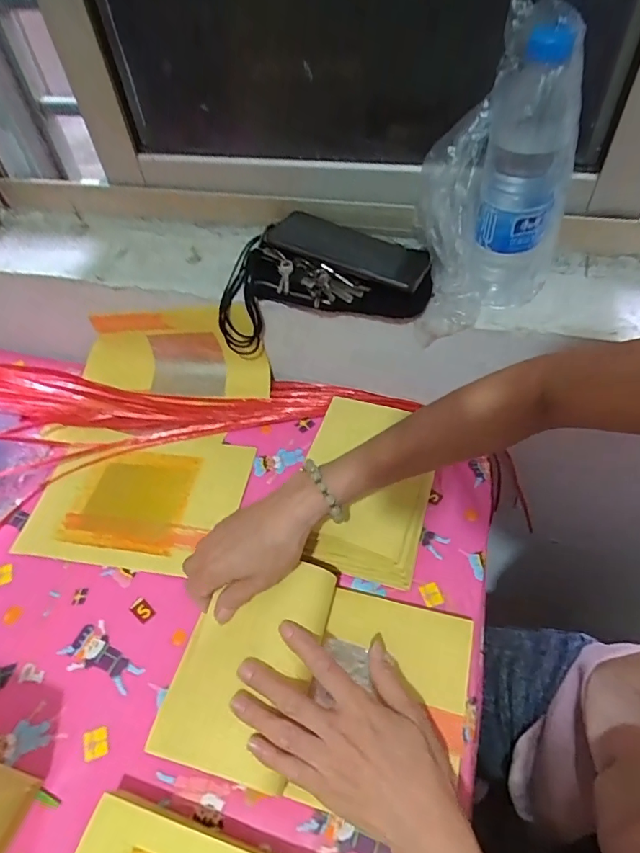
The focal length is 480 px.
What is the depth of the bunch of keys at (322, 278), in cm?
50.5
